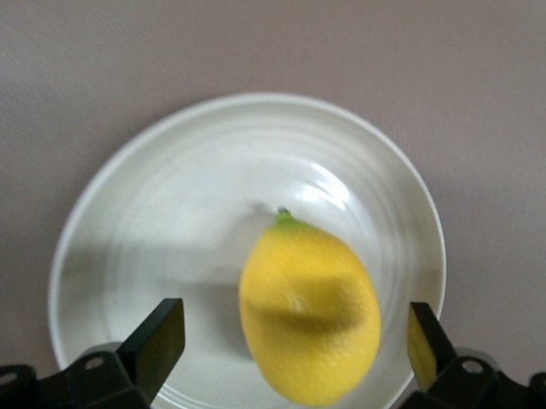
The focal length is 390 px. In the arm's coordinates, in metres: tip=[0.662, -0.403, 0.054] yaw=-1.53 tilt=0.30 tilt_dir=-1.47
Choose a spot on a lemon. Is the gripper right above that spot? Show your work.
Lemon: at (310, 315)
Where the gripper would land: (296, 320)
Error right in the image ~ 0.004 m
Error up in the image ~ 0.005 m
Image right, in the arm's axes = (cos(yaw), sin(yaw)) = (cos(-1.53), sin(-1.53)) = (0.041, -0.999)
Image up, in the arm's axes = (-sin(yaw), cos(yaw)) = (0.999, 0.041)
Move = error right * image right + error up * image up = 0.004 * (0.041, -0.999) + 0.005 * (0.999, 0.041) = (0.005, -0.004) m
New position = tip + move = (0.662, -0.403) + (0.005, -0.004) = (0.667, -0.407) m
Length of the move = sqrt(0.005**2 + (-0.004)**2) = 0.006 m
Lined up (within 0.02 m)? 0.006 < 0.02, so yes
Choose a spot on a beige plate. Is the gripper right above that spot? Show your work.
Beige plate: at (149, 209)
Where the gripper would land: (296, 320)
Error right in the image ~ -0.061 m
Error up in the image ~ 0.045 m
Image right, in the arm's axes = (cos(yaw), sin(yaw)) = (cos(-1.53), sin(-1.53)) = (0.041, -0.999)
Image up, in the arm's axes = (-sin(yaw), cos(yaw)) = (0.999, 0.041)
Move = error right * image right + error up * image up = -0.061 * (0.041, -0.999) + 0.045 * (0.999, 0.041) = (0.042, 0.063) m
New position = tip + move = (0.662, -0.403) + (0.042, 0.063) = (0.704, -0.340) m
Length of the move = sqrt(0.042**2 + 0.063**2) = 0.076 m
Lined up (within 0.02 m)? 0.076 >= 0.02, so no
